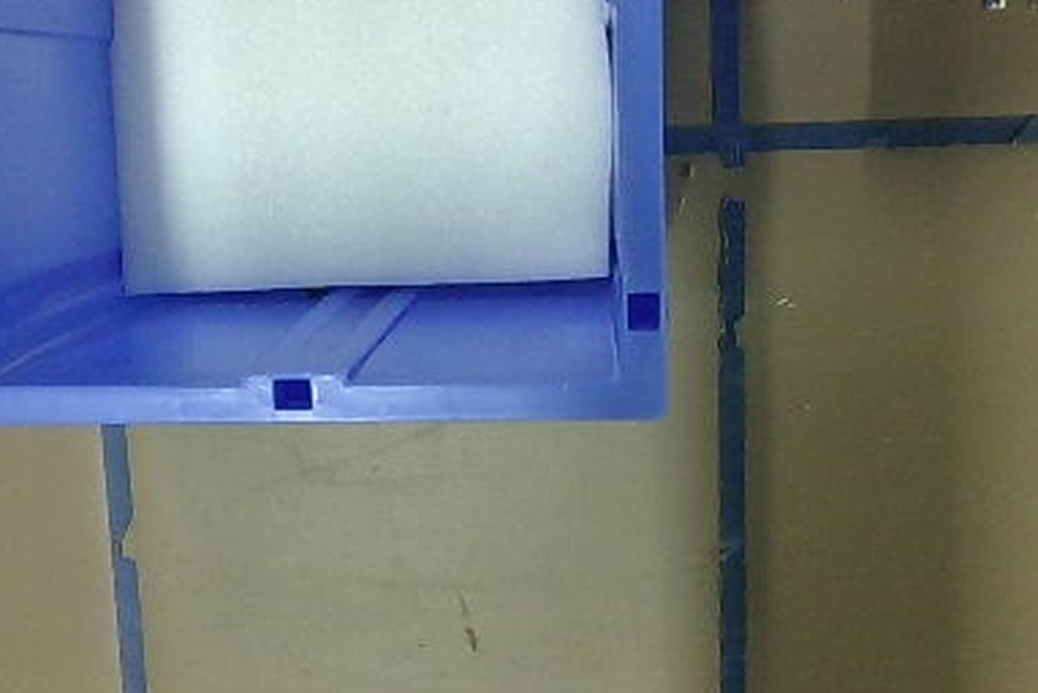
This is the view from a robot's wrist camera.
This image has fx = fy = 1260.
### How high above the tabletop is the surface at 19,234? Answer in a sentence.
Its height is 10.3 cm.

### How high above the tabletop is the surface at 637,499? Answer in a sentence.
It's 0.0 cm up.

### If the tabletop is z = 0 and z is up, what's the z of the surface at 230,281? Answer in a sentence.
Its height is 3.7 cm.

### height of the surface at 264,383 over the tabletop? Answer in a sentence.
It's 13.6 cm up.

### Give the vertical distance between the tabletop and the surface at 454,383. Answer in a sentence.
It's 13.1 cm up.

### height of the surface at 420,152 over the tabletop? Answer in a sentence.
Its height is 3.4 cm.

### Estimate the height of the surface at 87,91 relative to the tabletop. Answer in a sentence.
It's 5.5 cm up.

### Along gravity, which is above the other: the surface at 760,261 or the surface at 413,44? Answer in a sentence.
It's the surface at 413,44.

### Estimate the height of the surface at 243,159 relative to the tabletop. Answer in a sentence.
It's 3.5 cm up.

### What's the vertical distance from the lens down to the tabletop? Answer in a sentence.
It's 46.1 cm up.

